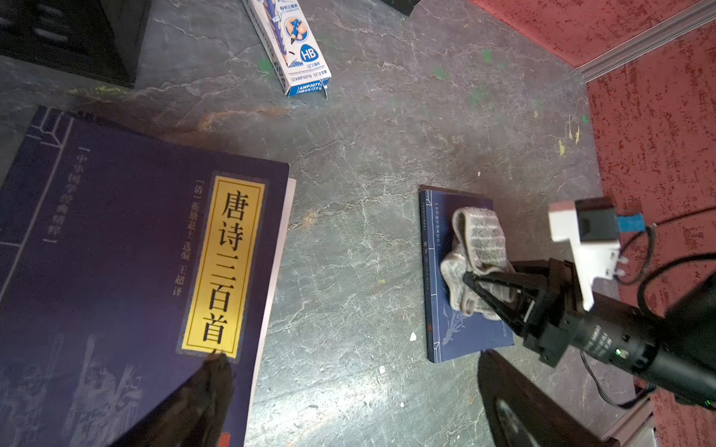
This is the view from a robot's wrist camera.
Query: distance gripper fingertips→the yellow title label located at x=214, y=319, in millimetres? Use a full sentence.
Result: The yellow title label located at x=214, y=319 sits 90 millimeters from the gripper's fingertips.
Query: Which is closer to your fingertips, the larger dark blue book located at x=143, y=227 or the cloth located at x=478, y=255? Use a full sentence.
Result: From the fingertips, the nearer of the larger dark blue book located at x=143, y=227 and the cloth located at x=478, y=255 is the larger dark blue book.
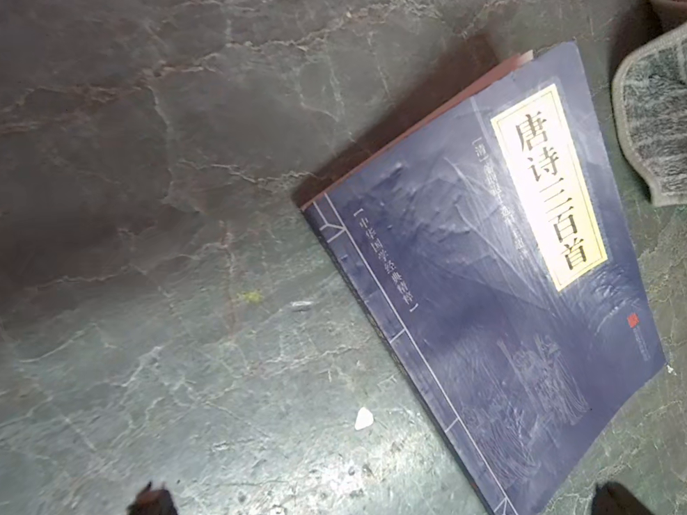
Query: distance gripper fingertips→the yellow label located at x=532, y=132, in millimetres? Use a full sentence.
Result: The yellow label located at x=532, y=132 sits 170 millimeters from the gripper's fingertips.
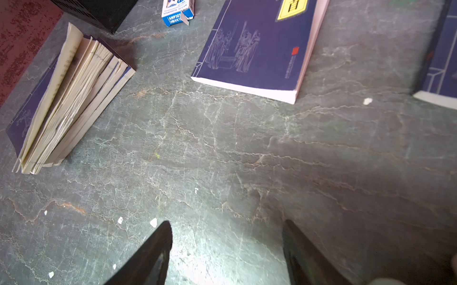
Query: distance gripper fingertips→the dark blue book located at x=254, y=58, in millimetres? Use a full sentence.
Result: The dark blue book located at x=254, y=58 sits 164 millimeters from the gripper's fingertips.
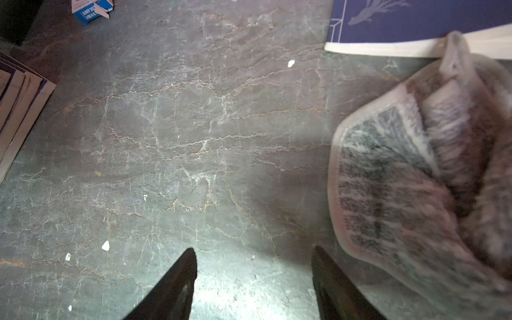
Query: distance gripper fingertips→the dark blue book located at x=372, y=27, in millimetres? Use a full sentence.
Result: The dark blue book located at x=372, y=27 sits 181 millimeters from the gripper's fingertips.
